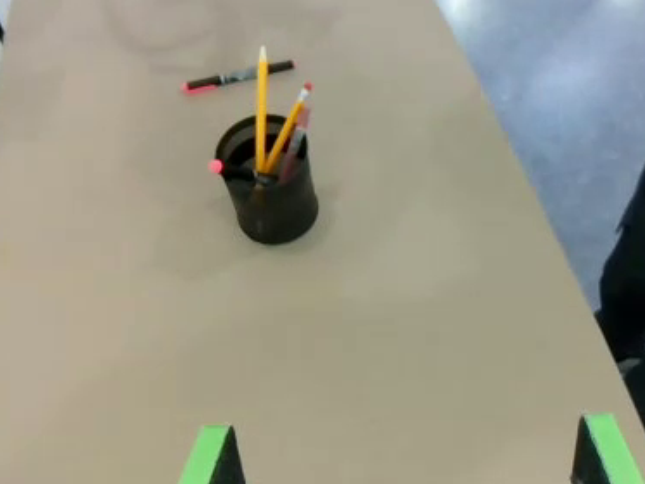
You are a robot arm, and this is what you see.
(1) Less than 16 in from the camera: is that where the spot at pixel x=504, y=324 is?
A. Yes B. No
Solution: B
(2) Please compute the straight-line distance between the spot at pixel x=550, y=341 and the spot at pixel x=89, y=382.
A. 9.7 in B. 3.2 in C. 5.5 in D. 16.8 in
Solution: D
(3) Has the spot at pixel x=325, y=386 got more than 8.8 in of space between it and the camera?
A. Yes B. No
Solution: A
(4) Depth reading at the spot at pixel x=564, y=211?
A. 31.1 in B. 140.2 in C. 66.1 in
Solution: C
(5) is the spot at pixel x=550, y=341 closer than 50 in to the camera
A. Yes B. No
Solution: A
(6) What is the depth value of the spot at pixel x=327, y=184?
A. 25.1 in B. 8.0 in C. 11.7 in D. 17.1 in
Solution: A
